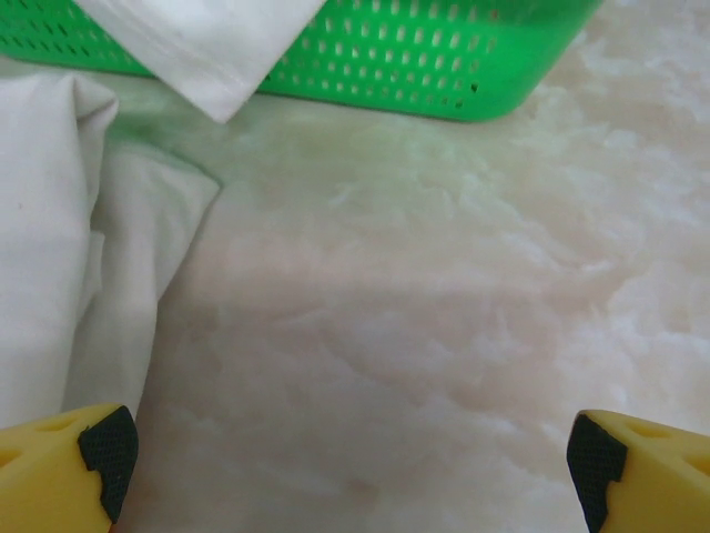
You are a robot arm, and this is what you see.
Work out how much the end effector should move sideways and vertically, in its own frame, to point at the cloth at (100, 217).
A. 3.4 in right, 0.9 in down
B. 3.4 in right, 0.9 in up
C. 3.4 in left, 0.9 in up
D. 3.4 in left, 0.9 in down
C
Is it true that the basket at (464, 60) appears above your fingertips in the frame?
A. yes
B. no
A
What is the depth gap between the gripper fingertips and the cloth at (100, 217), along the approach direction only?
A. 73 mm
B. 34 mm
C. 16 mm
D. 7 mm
A
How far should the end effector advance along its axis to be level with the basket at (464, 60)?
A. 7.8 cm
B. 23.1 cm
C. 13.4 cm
C
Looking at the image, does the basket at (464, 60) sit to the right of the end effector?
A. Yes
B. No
A
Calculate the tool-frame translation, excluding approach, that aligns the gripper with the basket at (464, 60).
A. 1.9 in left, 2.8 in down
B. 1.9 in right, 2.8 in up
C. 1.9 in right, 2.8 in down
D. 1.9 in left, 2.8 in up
B
